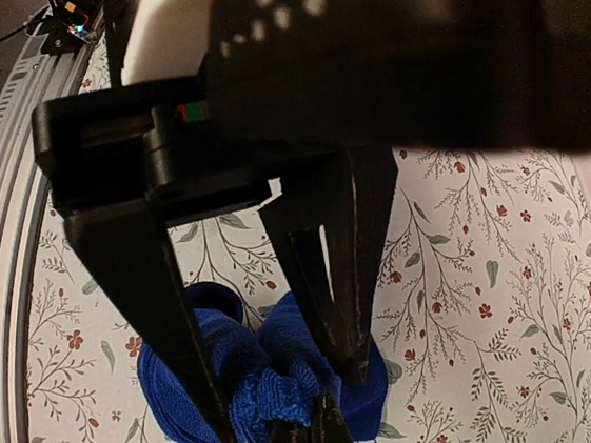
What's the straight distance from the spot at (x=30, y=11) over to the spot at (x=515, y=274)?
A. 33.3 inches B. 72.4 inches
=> A.
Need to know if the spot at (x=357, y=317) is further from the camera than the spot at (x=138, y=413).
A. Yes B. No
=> B.
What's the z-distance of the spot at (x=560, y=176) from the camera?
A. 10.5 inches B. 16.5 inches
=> B.
